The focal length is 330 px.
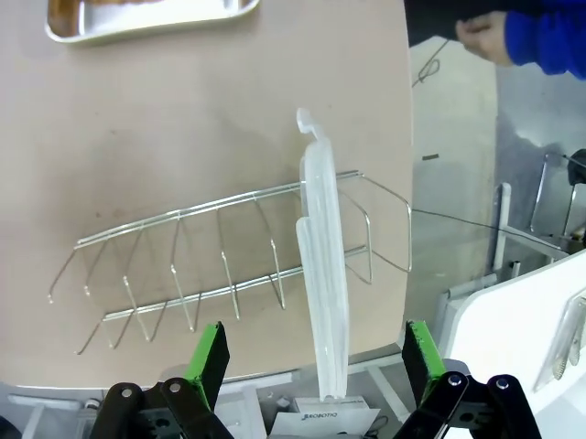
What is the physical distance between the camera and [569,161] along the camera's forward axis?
54.26 inches

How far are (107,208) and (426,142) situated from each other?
1317 millimetres

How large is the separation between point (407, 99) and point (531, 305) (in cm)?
46.2

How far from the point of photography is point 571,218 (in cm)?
173.8

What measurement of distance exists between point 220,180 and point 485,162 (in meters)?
1.534

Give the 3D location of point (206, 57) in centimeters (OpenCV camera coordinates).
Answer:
(-7.9, -15.7, 27.1)

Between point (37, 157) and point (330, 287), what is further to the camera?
point (37, 157)

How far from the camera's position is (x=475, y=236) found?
1.546 meters

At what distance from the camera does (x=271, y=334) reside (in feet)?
1.213

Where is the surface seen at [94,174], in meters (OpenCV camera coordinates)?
(-0.189, -0.051, 0.277)

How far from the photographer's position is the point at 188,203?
0.307 meters

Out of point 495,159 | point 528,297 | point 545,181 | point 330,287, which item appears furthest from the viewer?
point 545,181

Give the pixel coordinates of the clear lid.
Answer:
(323, 273)

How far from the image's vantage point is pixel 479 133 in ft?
4.486

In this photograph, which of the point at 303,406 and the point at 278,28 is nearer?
the point at 278,28

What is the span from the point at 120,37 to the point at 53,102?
0.090m

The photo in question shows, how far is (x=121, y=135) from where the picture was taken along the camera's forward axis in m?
0.273

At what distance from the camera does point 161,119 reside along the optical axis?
0.915 ft

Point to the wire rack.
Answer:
[229,265]
